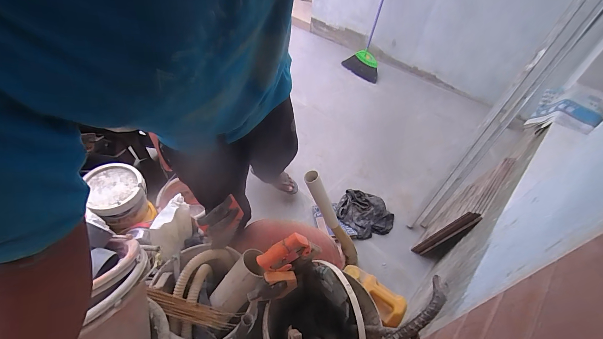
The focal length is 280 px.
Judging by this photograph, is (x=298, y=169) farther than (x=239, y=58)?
Yes

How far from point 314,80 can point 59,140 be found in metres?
2.158

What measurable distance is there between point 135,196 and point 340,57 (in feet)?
6.425

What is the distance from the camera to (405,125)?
184.2 centimetres

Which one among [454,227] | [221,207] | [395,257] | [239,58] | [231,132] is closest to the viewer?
[239,58]

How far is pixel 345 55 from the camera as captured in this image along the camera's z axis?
7.856 feet

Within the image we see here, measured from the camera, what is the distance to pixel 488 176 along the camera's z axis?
3.707 feet

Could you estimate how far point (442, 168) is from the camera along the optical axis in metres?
1.438

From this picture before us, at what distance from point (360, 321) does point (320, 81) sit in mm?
1961

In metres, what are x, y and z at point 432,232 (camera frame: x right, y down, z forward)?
(0.546, 0.261, 1.173)

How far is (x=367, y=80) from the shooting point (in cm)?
218.3

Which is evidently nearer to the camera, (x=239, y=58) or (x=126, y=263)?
(x=239, y=58)

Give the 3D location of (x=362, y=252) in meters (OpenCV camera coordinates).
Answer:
(0.263, 0.360, 1.217)

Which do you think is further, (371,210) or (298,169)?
(298,169)

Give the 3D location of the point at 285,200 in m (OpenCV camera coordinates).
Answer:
(-0.078, 0.152, 1.391)

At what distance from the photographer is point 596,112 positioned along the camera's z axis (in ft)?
3.379

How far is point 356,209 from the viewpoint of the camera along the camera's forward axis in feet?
4.421

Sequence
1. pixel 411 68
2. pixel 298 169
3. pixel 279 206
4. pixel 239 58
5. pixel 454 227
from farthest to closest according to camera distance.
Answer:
pixel 411 68, pixel 298 169, pixel 279 206, pixel 454 227, pixel 239 58

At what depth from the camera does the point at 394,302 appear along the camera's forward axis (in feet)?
2.771

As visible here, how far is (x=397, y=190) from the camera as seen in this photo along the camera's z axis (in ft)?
4.770

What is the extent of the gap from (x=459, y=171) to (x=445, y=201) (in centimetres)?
17.8

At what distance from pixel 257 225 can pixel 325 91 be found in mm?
1490

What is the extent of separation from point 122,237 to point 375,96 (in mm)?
1892
